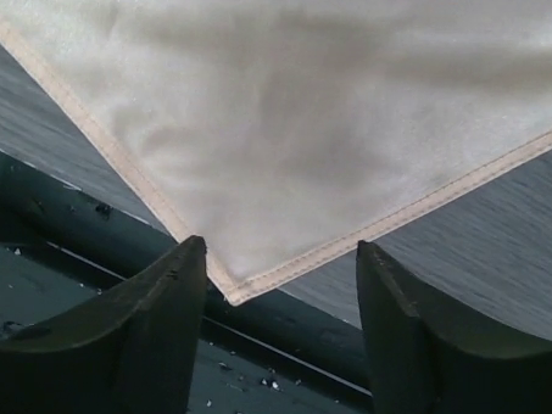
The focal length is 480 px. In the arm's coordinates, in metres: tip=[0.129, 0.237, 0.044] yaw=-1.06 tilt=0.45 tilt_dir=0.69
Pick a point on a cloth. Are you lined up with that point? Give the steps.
Cloth: pixel (300, 76)
Spot straight below the gripper: (289, 206)
Gap right in the picture ≈ 0.003 m
Gap up in the picture ≈ 0.049 m
Picture right, in the arm's axes = (cos(yaw), sin(yaw)) = (cos(-1.06), sin(-1.06)) = (0.489, -0.872)
Picture up, in the arm's axes = (-sin(yaw), cos(yaw)) = (0.872, 0.489)
Move = gap right · picture right + gap up · picture up = 0.003 · (0.489, -0.872) + 0.049 · (0.872, 0.489) = (0.044, 0.021) m
New position = tip + move = (0.129, 0.237) + (0.044, 0.021) = (0.173, 0.258) m
Distance to move = √(0.044² + 0.021²) = 0.049 m
Lined up (within 0.02 m)? 0.049 ≥ 0.02, so no
